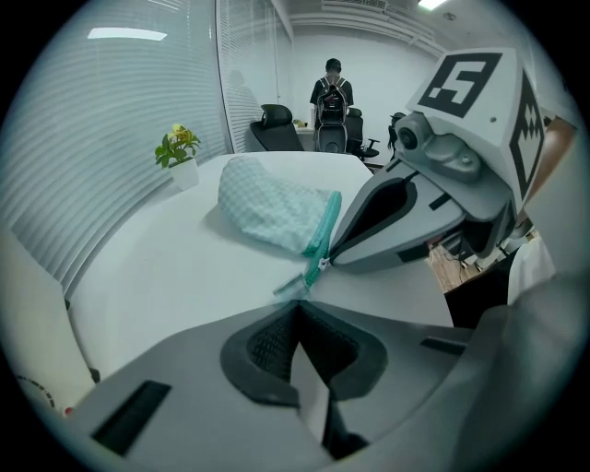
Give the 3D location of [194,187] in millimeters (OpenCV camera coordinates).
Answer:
(-256, -116, 291)

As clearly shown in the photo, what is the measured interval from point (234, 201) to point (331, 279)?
14.4 cm

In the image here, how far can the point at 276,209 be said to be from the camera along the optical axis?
0.19 meters

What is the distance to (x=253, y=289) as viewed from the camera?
122 mm

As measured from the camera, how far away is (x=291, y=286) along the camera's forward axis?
126 mm

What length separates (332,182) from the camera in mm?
283

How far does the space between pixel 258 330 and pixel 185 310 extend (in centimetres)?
9.7

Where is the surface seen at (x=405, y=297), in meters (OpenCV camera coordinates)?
(0.108, 0.063, 0.110)

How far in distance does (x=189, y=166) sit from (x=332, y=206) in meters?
0.34

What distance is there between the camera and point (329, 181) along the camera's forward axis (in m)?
0.28

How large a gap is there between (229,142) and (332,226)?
73.8 centimetres

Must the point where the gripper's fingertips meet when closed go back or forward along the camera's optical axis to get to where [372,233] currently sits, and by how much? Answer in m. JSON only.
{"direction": "back", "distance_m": 0.020}

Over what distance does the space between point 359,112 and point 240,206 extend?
284.5 centimetres

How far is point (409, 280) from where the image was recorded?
0.12m

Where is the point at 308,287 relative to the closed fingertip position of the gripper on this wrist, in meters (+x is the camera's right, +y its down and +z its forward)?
(0.003, -0.002, 0.017)

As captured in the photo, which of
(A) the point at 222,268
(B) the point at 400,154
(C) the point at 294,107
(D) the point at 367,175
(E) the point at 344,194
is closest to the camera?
(B) the point at 400,154

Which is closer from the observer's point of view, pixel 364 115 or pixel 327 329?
pixel 327 329

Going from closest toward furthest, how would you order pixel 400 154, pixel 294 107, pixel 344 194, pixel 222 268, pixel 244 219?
pixel 400 154 → pixel 222 268 → pixel 244 219 → pixel 344 194 → pixel 294 107

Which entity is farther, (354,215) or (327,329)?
(354,215)

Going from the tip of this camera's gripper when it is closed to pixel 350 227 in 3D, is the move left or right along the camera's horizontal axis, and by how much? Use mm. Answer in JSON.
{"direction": "right", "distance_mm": 41}

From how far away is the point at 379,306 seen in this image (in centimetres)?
10.7

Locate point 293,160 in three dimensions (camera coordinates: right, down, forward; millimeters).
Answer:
(-9, -225, 396)

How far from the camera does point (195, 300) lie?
109mm

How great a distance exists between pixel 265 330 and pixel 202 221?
197 mm

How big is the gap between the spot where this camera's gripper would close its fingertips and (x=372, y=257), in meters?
0.06

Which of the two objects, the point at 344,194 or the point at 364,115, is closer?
the point at 344,194

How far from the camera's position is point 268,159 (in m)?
0.41
